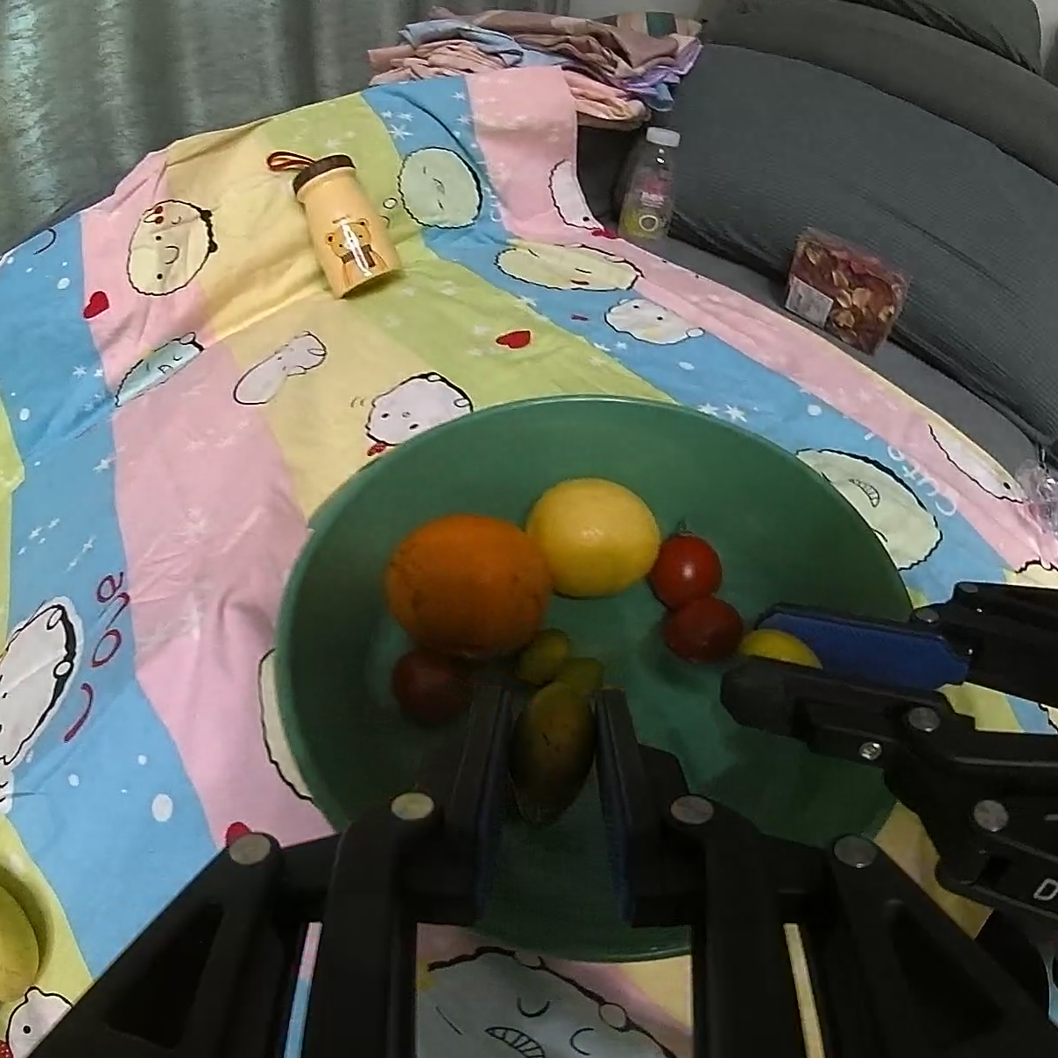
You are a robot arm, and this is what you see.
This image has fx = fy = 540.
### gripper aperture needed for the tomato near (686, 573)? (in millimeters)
32 millimeters

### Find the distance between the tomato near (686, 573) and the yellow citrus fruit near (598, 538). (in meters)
0.044 meters

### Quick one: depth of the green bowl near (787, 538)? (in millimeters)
212 millimeters

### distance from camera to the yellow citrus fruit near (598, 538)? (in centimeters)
21.7 centimeters

